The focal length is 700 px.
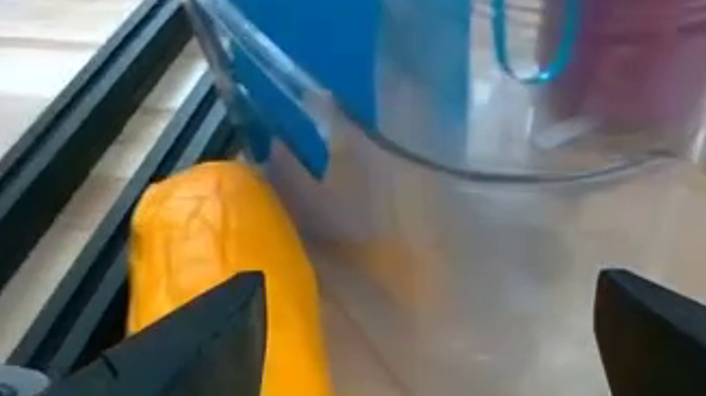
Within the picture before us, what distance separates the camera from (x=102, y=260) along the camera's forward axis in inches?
8.39

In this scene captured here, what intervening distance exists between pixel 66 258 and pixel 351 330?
105 mm

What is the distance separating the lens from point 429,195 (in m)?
0.13

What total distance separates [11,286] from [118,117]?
8.4 centimetres

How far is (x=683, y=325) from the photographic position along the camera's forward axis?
0.08 metres

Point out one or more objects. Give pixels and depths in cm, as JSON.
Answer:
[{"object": "orange-yellow fruit", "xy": [289, 366], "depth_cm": 16.2}]

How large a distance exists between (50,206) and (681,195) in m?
0.21

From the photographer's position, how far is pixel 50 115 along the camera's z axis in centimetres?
27.1

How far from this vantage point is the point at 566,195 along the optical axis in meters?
0.13

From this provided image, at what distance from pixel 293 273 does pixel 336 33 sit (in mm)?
62

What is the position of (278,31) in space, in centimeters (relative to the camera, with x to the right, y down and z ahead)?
(-2.0, -4.4, 18.3)

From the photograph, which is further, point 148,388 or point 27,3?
point 27,3

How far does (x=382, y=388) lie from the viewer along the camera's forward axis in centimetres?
19.9

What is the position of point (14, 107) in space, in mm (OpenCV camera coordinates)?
(-153, -41, 317)

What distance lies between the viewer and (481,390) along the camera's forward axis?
18.6cm

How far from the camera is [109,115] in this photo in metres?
0.28

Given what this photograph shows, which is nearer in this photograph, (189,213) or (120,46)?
(189,213)

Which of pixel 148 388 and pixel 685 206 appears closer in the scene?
pixel 148 388
